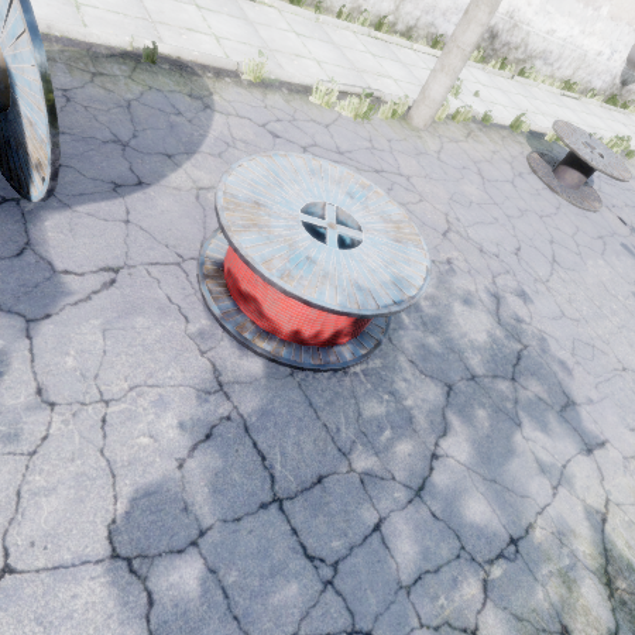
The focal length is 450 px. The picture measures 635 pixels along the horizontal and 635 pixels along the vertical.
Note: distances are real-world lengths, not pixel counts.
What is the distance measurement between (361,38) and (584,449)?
10.2 meters

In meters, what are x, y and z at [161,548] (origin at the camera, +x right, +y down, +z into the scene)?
(-0.95, 1.43, 2.94)

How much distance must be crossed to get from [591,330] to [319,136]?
506cm

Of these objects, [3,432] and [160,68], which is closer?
[3,432]

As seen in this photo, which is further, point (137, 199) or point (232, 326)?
point (137, 199)

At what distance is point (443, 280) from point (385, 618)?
12.8 ft

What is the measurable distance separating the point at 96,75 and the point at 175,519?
5343mm

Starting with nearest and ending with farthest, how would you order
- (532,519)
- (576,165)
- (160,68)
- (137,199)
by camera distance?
(532,519) → (137,199) → (160,68) → (576,165)

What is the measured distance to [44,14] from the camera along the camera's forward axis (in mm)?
6027

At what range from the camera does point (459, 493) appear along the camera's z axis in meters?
3.91

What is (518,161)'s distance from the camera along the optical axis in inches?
379

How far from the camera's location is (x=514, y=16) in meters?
12.9

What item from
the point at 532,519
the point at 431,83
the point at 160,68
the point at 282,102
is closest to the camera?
the point at 532,519

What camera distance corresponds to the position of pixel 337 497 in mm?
3516

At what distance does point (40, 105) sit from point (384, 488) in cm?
372

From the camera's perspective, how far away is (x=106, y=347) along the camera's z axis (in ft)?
11.9

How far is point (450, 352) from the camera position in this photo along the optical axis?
197 inches

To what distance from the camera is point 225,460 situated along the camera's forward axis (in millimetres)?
3398

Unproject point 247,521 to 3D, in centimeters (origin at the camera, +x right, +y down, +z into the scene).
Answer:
(-46, 140, 319)

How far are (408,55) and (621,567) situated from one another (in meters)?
11.6

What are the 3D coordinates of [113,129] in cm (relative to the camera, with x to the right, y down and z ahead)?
(-224, -210, 523)

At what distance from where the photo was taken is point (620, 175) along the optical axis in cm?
888
